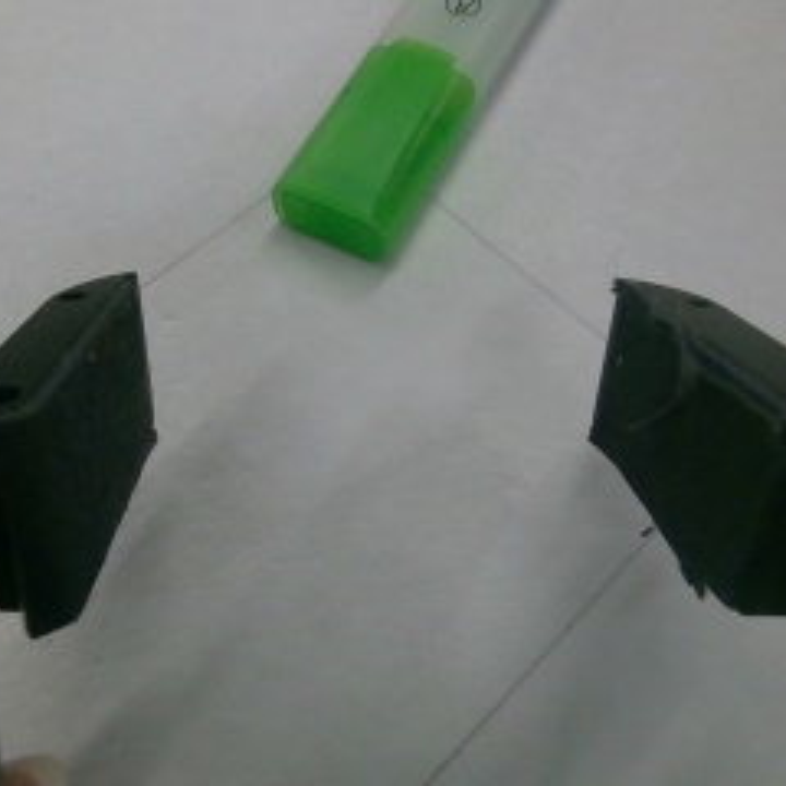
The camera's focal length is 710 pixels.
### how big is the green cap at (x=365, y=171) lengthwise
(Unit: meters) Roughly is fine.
~0.04 m

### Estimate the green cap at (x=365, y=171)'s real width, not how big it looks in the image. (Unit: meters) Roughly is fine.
~0.02 m

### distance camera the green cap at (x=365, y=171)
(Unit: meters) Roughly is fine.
~0.13 m

